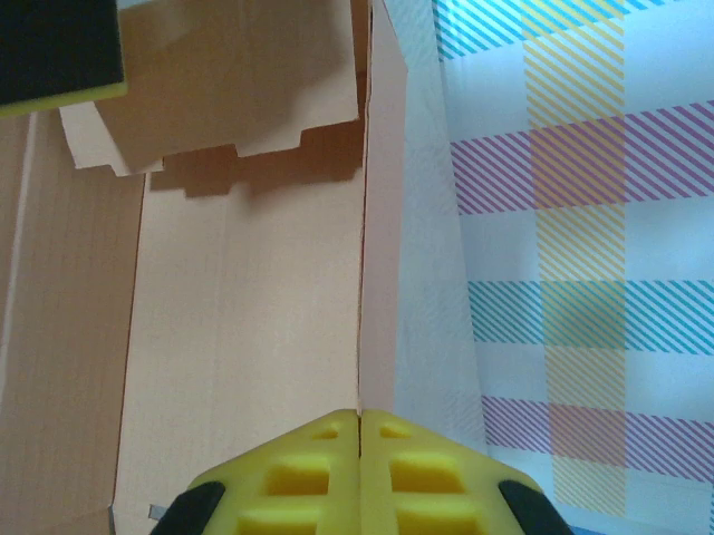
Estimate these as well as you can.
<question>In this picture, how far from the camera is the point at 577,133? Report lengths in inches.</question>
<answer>~17.5in.</answer>
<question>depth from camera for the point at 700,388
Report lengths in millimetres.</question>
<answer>~483mm.</answer>
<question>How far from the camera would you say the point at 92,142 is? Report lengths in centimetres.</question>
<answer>~12.7cm.</answer>
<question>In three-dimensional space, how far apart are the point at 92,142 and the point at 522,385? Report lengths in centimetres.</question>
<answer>~57.9cm.</answer>
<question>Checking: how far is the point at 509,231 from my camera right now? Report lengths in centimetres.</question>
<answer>~51.4cm.</answer>
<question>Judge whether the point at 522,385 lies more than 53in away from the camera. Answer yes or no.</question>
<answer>No.</answer>
